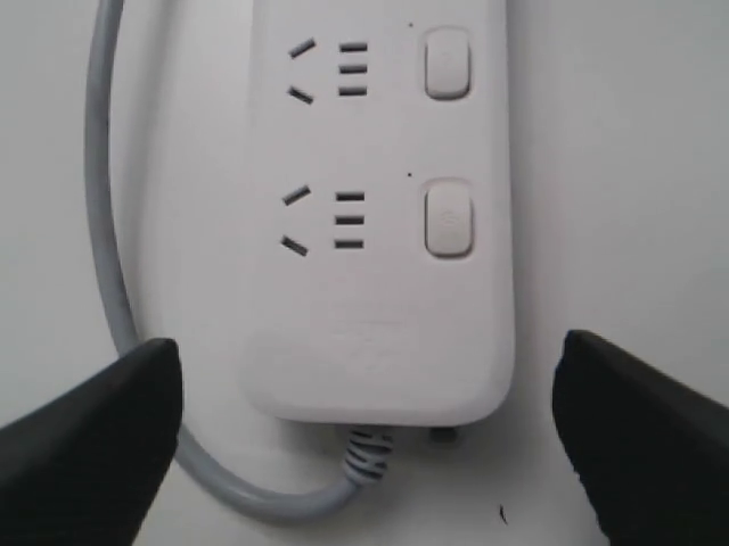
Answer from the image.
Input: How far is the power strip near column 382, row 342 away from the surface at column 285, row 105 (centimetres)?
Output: ~6.8 cm
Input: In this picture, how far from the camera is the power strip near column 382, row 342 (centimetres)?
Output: ~13.4 cm
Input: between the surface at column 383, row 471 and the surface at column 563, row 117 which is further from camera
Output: the surface at column 563, row 117
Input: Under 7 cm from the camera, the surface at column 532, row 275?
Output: nope
